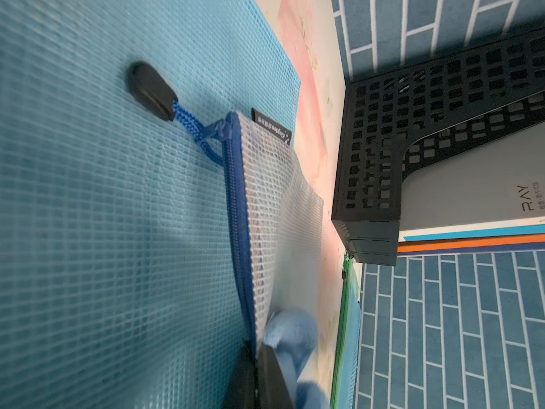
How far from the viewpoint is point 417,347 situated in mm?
665

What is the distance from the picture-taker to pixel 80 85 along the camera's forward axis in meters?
0.065

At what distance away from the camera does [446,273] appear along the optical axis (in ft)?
2.324

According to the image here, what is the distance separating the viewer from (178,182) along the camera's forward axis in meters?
0.095

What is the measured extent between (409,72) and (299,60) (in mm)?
268

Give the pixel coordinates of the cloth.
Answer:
(293, 329)

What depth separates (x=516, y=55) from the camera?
344 mm

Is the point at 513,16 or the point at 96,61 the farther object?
the point at 513,16

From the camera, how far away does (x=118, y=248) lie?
73mm

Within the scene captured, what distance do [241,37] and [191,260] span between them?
122 mm

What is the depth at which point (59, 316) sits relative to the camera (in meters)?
0.059

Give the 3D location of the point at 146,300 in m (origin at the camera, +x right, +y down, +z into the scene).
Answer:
(-0.048, 0.035, 0.082)

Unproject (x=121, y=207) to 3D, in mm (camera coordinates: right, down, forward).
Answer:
(-52, 1, 74)

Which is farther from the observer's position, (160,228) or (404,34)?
(404,34)

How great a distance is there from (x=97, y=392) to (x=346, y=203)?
33.7 cm

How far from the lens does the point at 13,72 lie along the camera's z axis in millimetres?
53

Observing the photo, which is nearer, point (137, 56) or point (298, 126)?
point (137, 56)

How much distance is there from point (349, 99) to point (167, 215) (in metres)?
0.418
